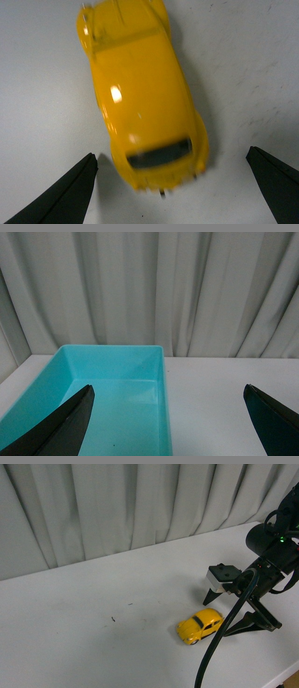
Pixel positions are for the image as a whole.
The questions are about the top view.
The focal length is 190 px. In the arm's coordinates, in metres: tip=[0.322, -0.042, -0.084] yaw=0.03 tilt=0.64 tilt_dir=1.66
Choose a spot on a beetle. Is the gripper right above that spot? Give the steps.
Beetle: pixel (145, 102)
Spot straight below the gripper: (164, 155)
Offset right in the image ≈ -0.009 m
Offset up in the image ≈ 0.024 m
Image right, in the arm's axes = (cos(yaw), sin(yaw)) = (cos(0.03), sin(0.03)) = (1.000, 0.030)
Image up, in the arm's axes = (-sin(yaw), cos(yaw)) = (-0.030, 1.000)
Move = offset right × image right + offset up × image up = -0.009 × (1.000, 0.030) + 0.024 × (-0.030, 1.000) = (-0.010, 0.024) m
New position = tip + move = (0.322, -0.042) + (-0.010, 0.024) = (0.312, -0.018) m
Length of the move = √((-0.010)² + 0.024²) = 0.026 m
Lined up (within 0.02 m)? 0.026 ≥ 0.02, so no
